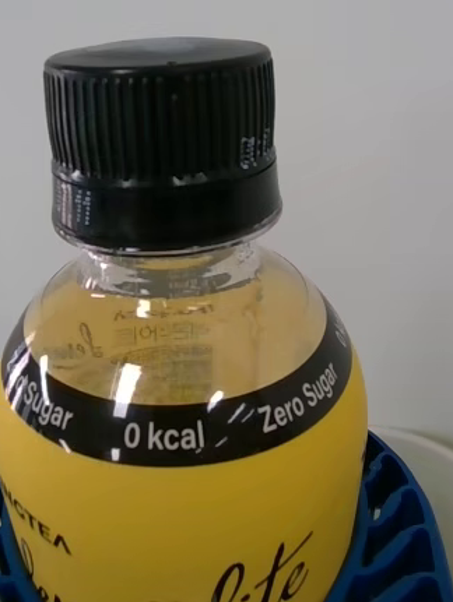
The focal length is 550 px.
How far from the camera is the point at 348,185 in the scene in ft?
0.942

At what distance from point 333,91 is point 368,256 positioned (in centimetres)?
9.1

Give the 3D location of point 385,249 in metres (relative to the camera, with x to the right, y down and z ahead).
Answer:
(0.084, -0.028, 0.299)

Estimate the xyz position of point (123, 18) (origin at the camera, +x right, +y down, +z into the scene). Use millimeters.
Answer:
(-57, -158, 290)

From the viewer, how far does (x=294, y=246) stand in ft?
1.060

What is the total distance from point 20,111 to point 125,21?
0.108 metres

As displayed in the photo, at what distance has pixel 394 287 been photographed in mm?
311

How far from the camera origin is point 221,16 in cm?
27.0

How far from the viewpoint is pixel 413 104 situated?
0.833 feet

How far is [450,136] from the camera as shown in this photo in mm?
255

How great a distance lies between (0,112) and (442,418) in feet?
1.168

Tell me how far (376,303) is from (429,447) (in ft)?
0.368

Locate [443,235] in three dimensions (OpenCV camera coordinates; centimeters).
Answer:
(10.9, -3.4, 28.2)

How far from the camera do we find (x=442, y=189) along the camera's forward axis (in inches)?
10.60

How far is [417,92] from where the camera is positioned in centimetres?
25.0

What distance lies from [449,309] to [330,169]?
0.326 ft

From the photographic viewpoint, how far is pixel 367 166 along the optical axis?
0.278 m

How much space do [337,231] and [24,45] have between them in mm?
224
